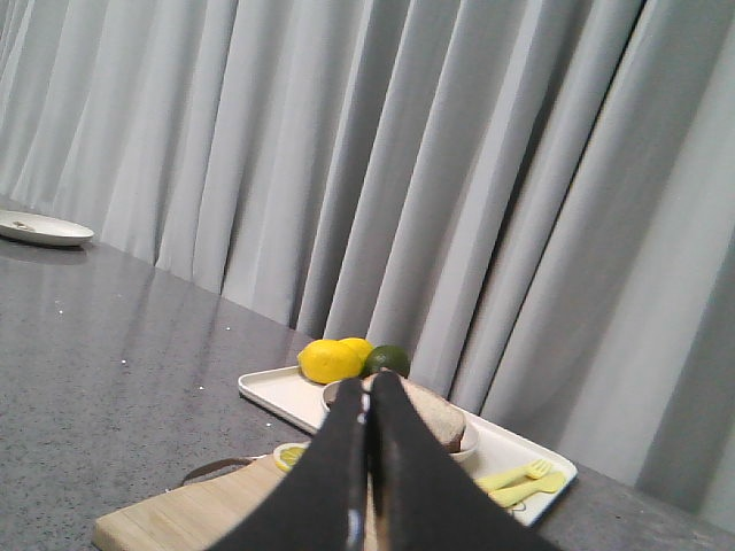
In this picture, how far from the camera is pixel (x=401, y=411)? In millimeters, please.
94 mm.
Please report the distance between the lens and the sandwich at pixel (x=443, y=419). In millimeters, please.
632 mm.
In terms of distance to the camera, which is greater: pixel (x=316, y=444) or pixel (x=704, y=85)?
Pixel (x=704, y=85).
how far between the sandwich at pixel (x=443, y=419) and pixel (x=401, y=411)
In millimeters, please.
565 mm.
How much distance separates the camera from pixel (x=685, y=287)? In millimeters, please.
723 mm.
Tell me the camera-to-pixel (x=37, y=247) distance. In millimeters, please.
1178 mm.
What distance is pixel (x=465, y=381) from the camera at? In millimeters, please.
867 mm.
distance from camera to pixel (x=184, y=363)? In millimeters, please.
743 mm.
